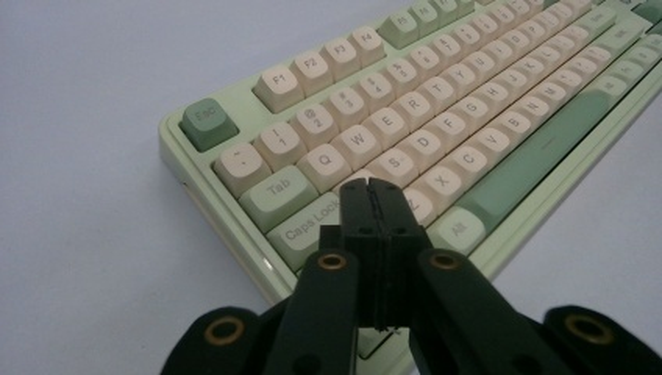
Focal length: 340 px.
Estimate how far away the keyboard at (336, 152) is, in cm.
18.0
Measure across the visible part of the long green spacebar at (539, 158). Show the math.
Real size ~ 1.8 cm
Endpoints: (523, 142), (550, 169)
Size in the image = sqrt((550 - 523)**2 + (169 - 142)**2) = 38 px
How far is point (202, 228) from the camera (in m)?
0.155
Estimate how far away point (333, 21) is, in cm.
25.3
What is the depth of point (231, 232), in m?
0.129
